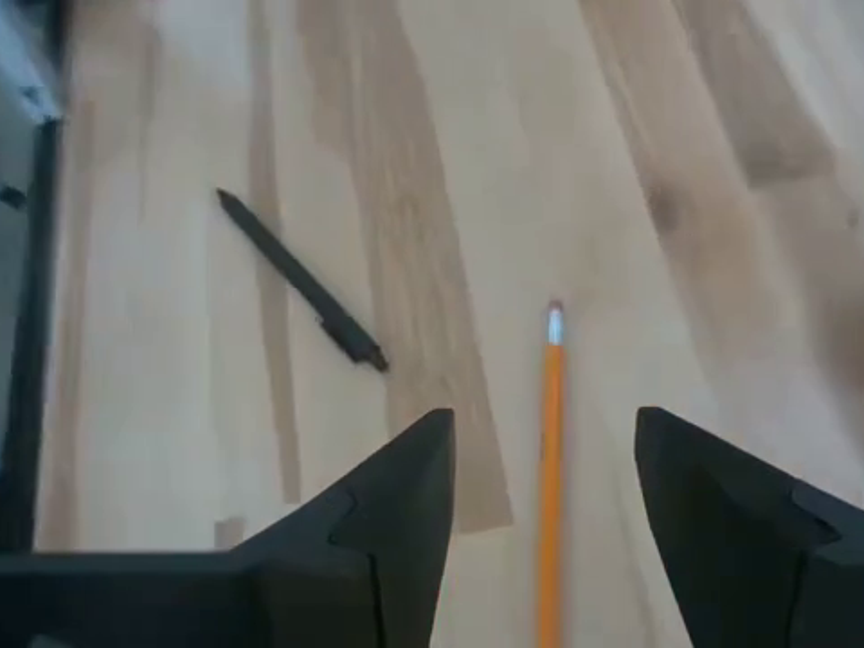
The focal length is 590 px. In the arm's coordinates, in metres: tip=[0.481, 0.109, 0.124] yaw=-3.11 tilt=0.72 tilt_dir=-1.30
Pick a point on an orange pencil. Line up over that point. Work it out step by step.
Orange pencil: pixel (551, 486)
Where the gripper would land: (584, 485)
Offset right in the picture ~ -0.013 m
Offset up in the picture ~ -0.001 m
Picture right, in the arm's axes = (cos(yaw), sin(yaw)) = (cos(-3.11), sin(-3.11)) = (-1.000, -0.032)
Picture up, in the arm's axes = (-sin(yaw), cos(yaw)) = (0.032, -1.000)
Move = offset right * picture right + offset up * picture up = -0.013 * (-1.000, -0.032) + (-0.001) * (0.032, -1.000) = (0.013, 0.001) m
Goal = tip + move = (0.481, 0.109) + (0.013, 0.001) = (0.494, 0.110) m
Length of the move = sqrt(0.013**2 + 0.001**2) = 0.013 m
Lined up before the move (within 0.02 m)? 0.013 < 0.02, so yes
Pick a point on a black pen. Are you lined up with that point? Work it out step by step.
Black pen: pixel (303, 278)
Where the gripper would land: (584, 485)
Offset right in the picture ~ -0.130 m
Offset up in the picture ~ 0.098 m
Picture right, in the arm's axes = (cos(yaw), sin(yaw)) = (cos(-3.11), sin(-3.11)) = (-1.000, -0.032)
Picture up, in the arm's axes = (-sin(yaw), cos(yaw)) = (0.032, -1.000)
Move = offset right * picture right + offset up * picture up = -0.130 * (-1.000, -0.032) + 0.098 * (0.032, -1.000) = (0.133, -0.094) m
Goal = tip + move = (0.481, 0.109) + (0.133, -0.094) = (0.614, 0.015) m
Length of the move = sqrt(0.133**2 + (-0.094)**2) = 0.163 m
Lined up (within 0.02 m)? 0.163 >= 0.02, so no
